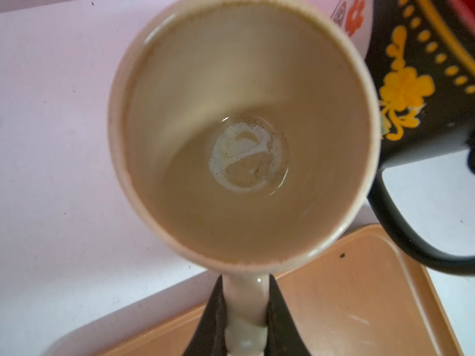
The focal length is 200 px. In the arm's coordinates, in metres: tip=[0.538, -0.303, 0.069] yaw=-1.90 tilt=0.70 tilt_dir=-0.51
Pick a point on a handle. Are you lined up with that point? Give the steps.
Handle: at (245, 289)
Spot straight below the gripper: (232, 268)
Gap right in the picture ≈ -0.002 m
Gap up in the picture ≈ 0.007 m (measured in the arm's xy plane; from this camera angle, the point appears below the landing spot)
Picture right, in the arm's axes = (cos(yaw), sin(yaw)) = (cos(-1.90), sin(-1.90)) = (-0.323, -0.946)
Picture up, in the arm's axes = (-sin(yaw), cos(yaw)) = (0.946, -0.323)
Move = gap right · picture right + gap up · picture up = -0.002 · (-0.323, -0.946) + 0.007 · (0.946, -0.323) = (0.007, 0.000) m
Goal = tip + move = (0.538, -0.303) + (0.007, 0.000) = (0.545, -0.303) m
Distance to move = √(0.007² + 0.000²) = 0.007 m
Lined up (within 0.02 m)? 0.007 < 0.02, so yes
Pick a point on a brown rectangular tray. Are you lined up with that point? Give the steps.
Brown rectangular tray: at (364, 304)
Spot straight below the gripper: (232, 268)
Gap right in the picture ≈ 0.098 m
Gap up in the picture ≈ -0.027 m
Picture right, in the arm's axes = (cos(yaw), sin(yaw)) = (cos(-1.90), sin(-1.90)) = (-0.323, -0.946)
Picture up, in the arm's axes = (-sin(yaw), cos(yaw)) = (0.946, -0.323)
Move = gap right · picture right + gap up · picture up = 0.098 · (-0.323, -0.946) + (-0.027) · (0.946, -0.323) = (-0.057, -0.084) m
Goal = tip + move = (0.538, -0.303) + (-0.057, -0.084) = (0.481, -0.387) m
Distance to move = √((-0.057)² + (-0.084)²) = 0.102 m
Lined up (within 0.02 m)? 0.102 ≥ 0.02, so no
